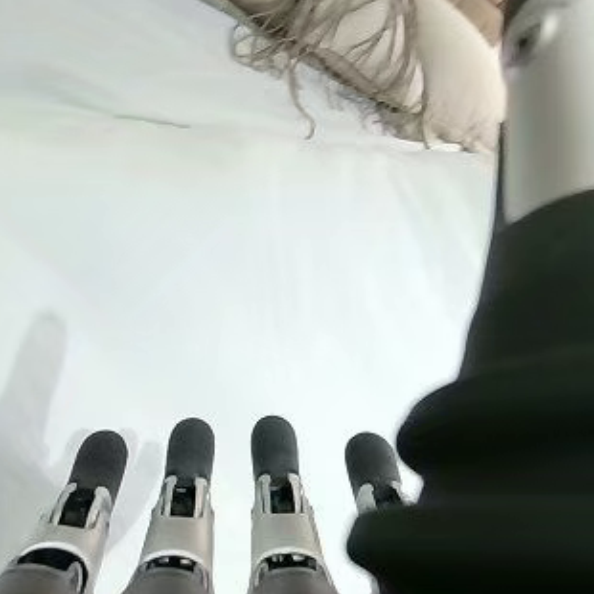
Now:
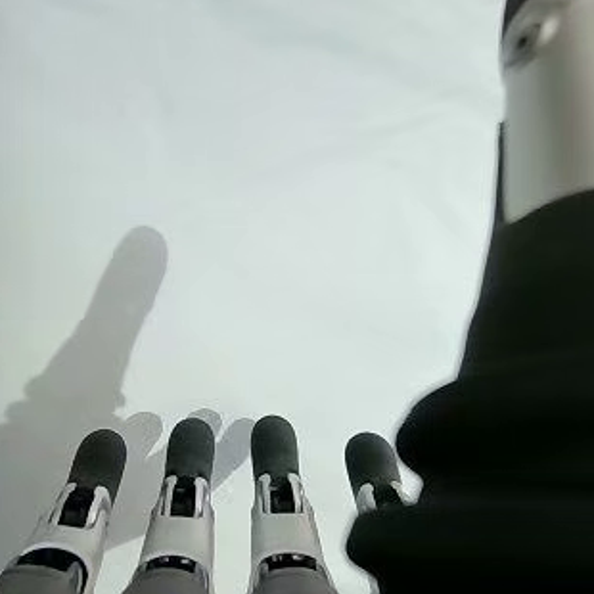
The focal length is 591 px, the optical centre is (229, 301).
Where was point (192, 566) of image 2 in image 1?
on the gripper
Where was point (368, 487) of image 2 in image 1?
on the gripper
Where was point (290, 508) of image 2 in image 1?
on the gripper
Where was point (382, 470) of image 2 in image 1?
on the gripper
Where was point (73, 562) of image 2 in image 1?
on the gripper
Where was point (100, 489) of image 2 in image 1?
on the gripper
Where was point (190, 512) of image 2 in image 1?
on the gripper
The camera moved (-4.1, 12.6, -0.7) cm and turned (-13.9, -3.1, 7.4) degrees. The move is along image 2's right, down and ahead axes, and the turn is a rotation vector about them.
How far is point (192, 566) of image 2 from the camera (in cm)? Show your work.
Match in image 1: it moves with the camera, so can't triangulate
Depth ≈ 11.2 cm
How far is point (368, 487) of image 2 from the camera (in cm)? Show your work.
Match in image 1: it moves with the camera, so can't triangulate
Depth ≈ 12.8 cm
